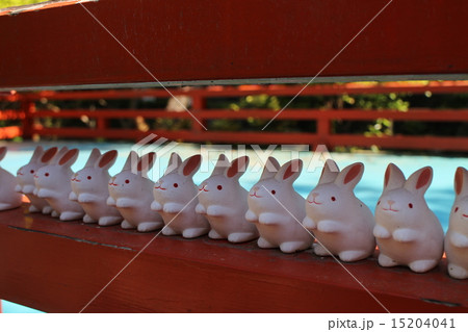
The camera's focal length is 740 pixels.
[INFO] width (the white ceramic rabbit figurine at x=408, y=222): 4cm
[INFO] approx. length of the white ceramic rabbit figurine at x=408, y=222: 7cm
